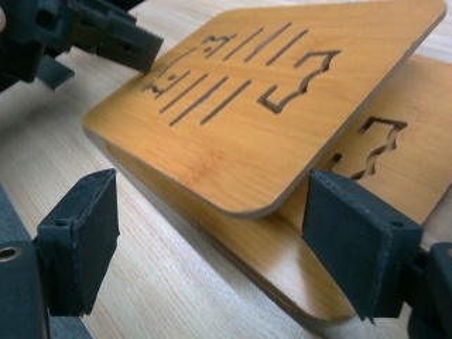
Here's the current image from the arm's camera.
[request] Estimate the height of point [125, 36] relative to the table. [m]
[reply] 0.034
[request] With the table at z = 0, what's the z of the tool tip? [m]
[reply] 0.025
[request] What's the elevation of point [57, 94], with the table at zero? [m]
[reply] 0.000
